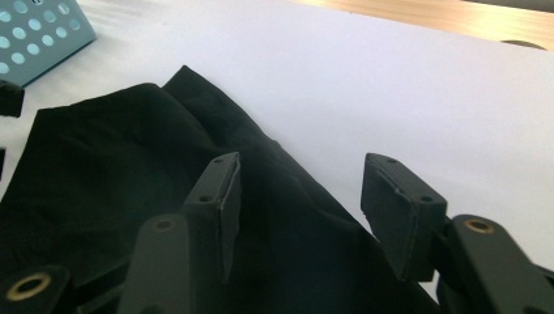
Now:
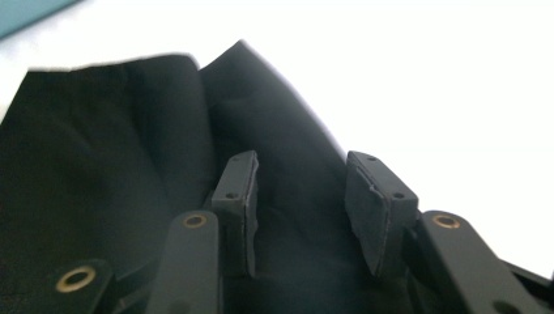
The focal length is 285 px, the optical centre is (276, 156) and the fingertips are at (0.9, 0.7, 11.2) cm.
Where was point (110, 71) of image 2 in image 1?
[100, 101]
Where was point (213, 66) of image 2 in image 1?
[170, 84]
